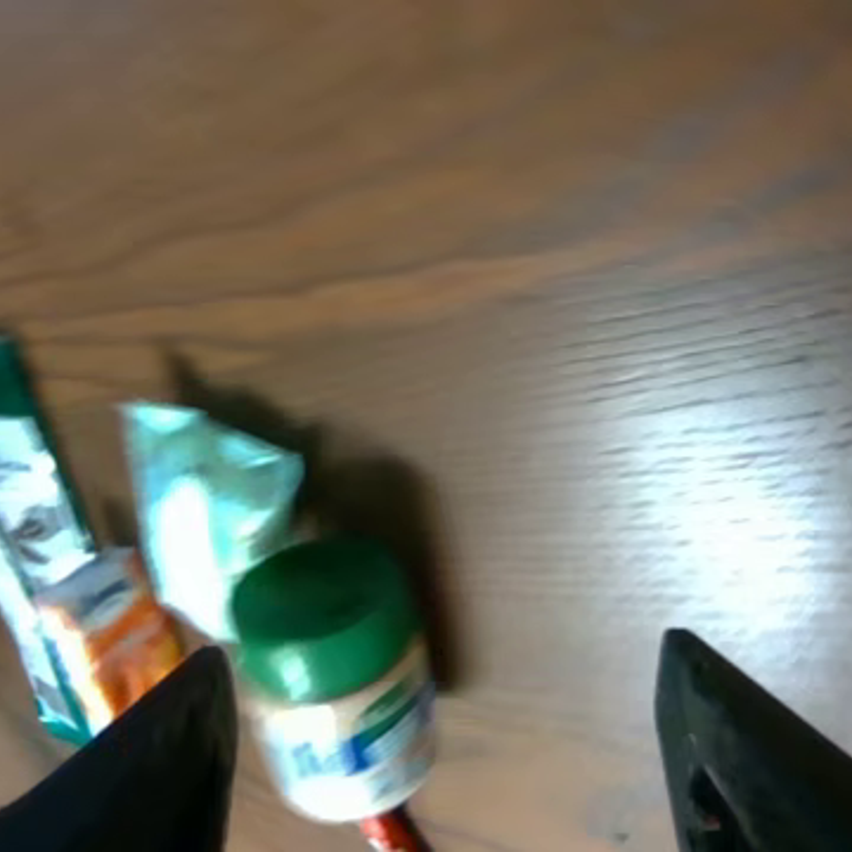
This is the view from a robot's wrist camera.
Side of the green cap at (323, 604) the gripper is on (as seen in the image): right
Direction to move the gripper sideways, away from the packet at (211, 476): right.
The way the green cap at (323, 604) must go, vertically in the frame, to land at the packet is up.
